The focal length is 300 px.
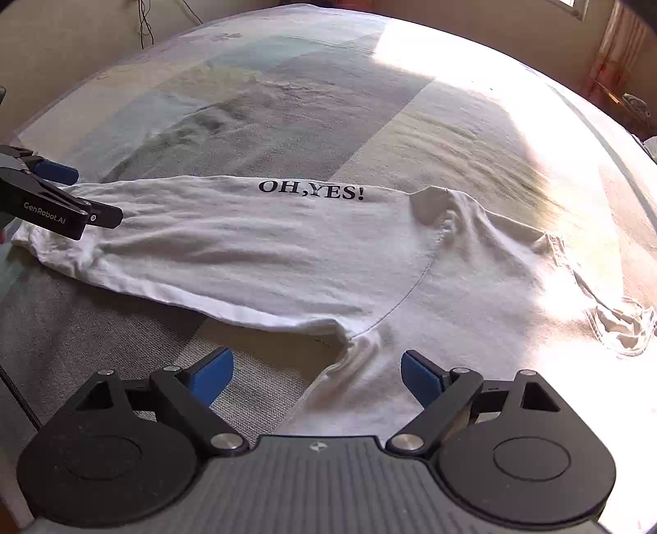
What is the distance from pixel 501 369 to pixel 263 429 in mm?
164

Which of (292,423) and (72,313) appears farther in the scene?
(72,313)

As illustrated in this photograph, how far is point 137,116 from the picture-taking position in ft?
1.166

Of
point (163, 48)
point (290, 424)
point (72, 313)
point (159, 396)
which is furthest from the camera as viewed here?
point (163, 48)

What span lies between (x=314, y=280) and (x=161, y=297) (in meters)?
0.110

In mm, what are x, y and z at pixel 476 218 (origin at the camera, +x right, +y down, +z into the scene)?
(142, -57, 245)

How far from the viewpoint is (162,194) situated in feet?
0.843

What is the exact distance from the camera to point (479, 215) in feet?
0.809

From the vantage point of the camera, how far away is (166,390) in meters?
0.075

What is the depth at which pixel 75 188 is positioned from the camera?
27.2 cm

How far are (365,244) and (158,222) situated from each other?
17.5 centimetres

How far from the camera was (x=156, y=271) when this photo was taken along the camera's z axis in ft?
0.701

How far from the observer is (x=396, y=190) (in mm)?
263

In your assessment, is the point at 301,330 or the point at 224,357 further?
the point at 301,330

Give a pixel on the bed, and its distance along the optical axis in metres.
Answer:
(288, 102), 0.353 metres

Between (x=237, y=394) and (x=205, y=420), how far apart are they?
115 millimetres

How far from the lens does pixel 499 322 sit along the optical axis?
0.200 m

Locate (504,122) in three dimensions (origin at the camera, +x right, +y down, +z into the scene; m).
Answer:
(0.296, -0.253, 0.371)

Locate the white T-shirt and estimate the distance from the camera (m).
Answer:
(288,262), 0.219 m
